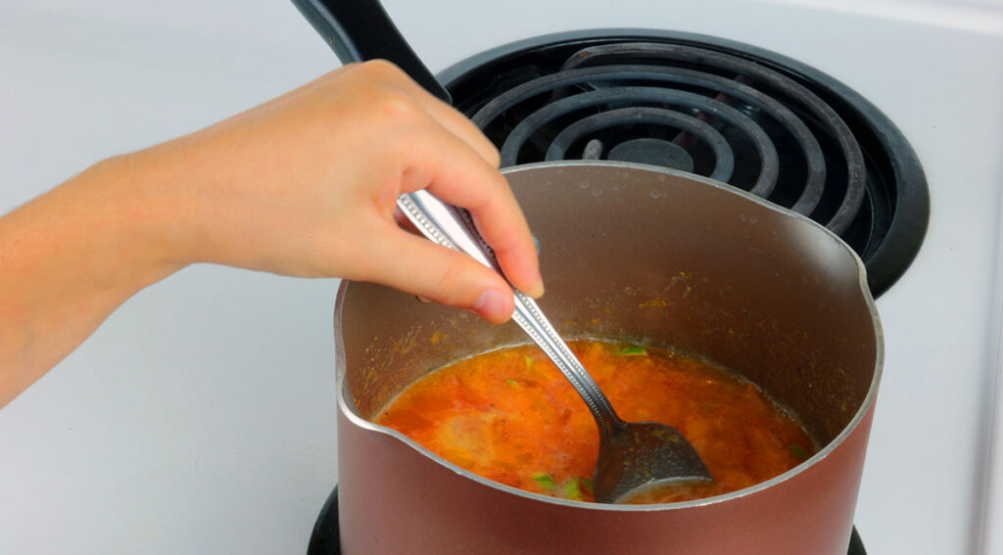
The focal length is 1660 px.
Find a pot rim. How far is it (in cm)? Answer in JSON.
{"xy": [663, 505], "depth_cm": 42.3}
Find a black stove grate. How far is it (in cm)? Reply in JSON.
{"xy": [708, 126], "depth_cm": 66.9}
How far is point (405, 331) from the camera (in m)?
0.59
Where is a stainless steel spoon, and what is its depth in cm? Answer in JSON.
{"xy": [617, 437], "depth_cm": 55.3}
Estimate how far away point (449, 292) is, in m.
0.48
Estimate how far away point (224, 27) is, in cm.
74.8
